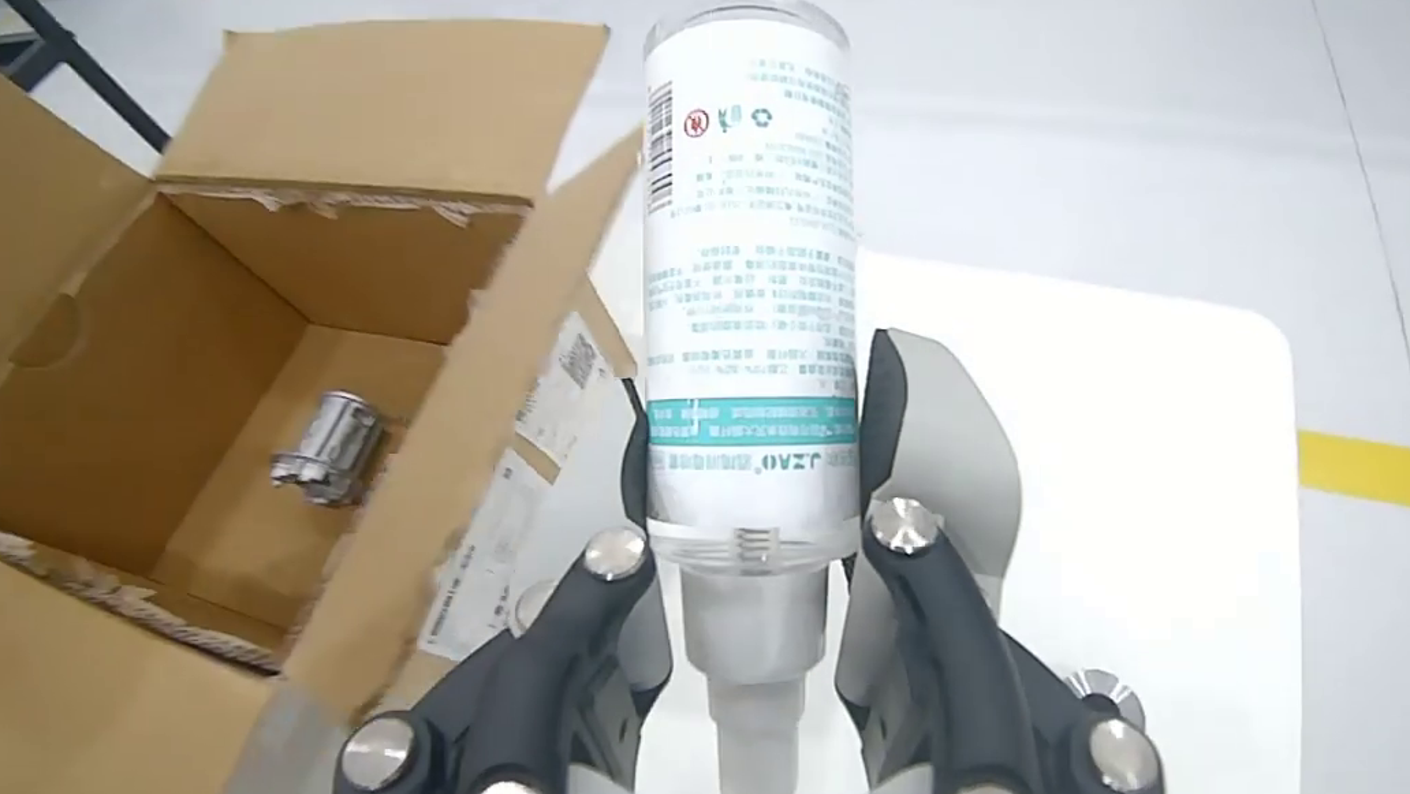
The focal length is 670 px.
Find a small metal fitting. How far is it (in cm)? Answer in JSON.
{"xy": [327, 446], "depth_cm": 40.9}
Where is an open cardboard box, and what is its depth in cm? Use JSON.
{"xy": [377, 112], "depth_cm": 37.0}
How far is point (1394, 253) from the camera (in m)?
1.16
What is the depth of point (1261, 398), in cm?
39.0
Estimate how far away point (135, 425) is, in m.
0.41
